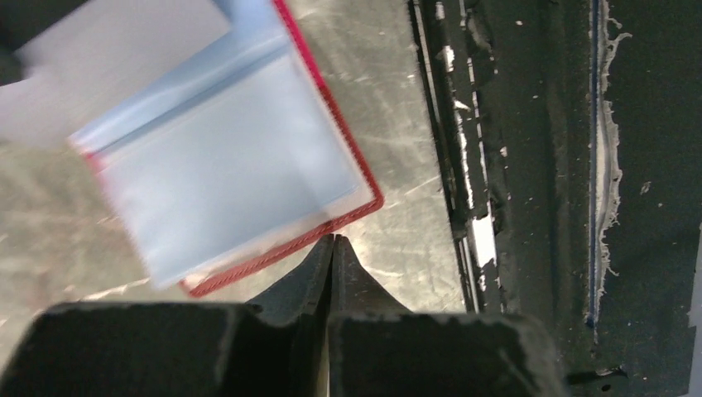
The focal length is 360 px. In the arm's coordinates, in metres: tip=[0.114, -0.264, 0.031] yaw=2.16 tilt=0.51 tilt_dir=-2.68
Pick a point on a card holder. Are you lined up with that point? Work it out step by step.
Card holder: at (233, 169)
Going straight down, the gripper lands at: (334, 223)
Gap right in the picture ~ -0.041 m
Gap up in the picture ~ 0.029 m
Picture right, in the arm's axes = (cos(yaw), sin(yaw)) = (cos(2.16), sin(2.16)) = (-0.556, 0.831)
Picture up, in the arm's axes = (-sin(yaw), cos(yaw)) = (-0.831, -0.556)
Move = gap right * picture right + gap up * picture up = -0.041 * (-0.556, 0.831) + 0.029 * (-0.831, -0.556) = (-0.001, -0.050) m
Goal = tip + move = (0.114, -0.264) + (-0.001, -0.050) = (0.113, -0.314) m
Distance to move = sqrt((-0.001)**2 + (-0.050)**2) = 0.050 m
Lined up (within 0.02 m)? 0.050 >= 0.02, so no
